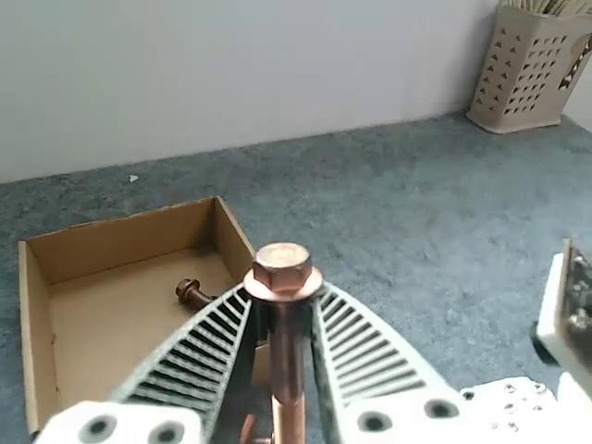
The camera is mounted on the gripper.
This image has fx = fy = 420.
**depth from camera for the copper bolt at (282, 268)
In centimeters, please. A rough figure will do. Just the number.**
11

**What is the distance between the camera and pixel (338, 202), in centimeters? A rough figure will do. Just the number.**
45

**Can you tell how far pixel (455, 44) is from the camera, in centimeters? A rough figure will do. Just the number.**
57

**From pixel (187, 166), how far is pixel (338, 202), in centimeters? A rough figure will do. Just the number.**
18

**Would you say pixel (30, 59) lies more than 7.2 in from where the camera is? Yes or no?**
yes

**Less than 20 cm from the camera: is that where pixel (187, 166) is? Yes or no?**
no

